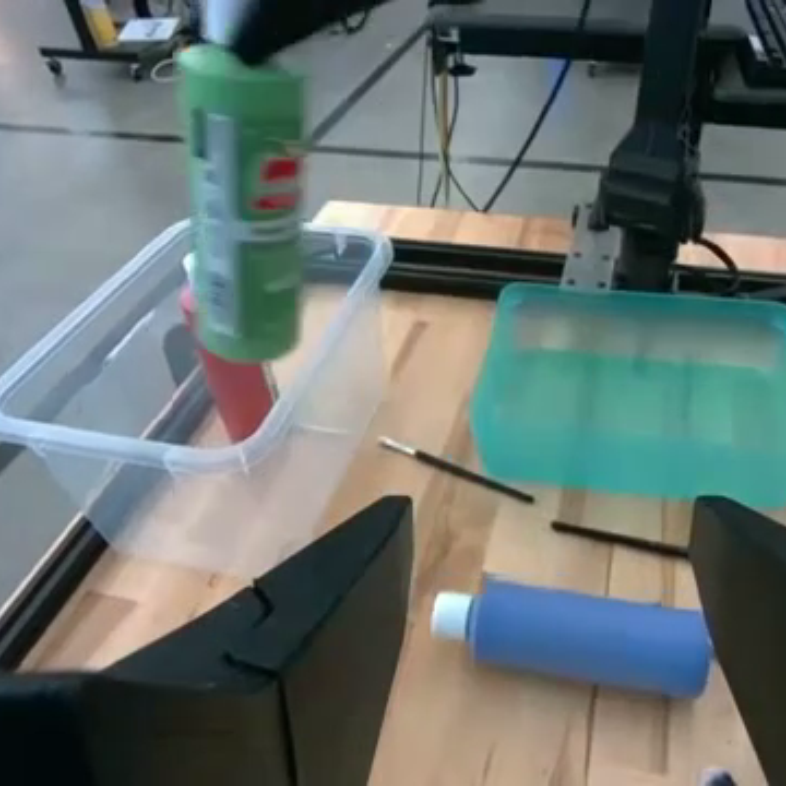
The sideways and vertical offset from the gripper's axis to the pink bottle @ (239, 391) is 189mm left and 108mm down.
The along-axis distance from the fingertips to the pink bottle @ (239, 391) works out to 371mm.
